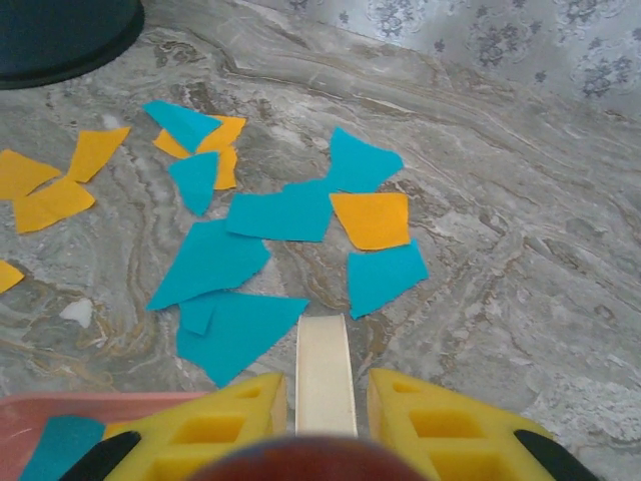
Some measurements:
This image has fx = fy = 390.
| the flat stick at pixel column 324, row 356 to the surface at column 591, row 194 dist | 14.6 inches |
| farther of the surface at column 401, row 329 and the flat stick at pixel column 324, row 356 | the surface at column 401, row 329 |
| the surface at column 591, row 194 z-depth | 14.1 inches |
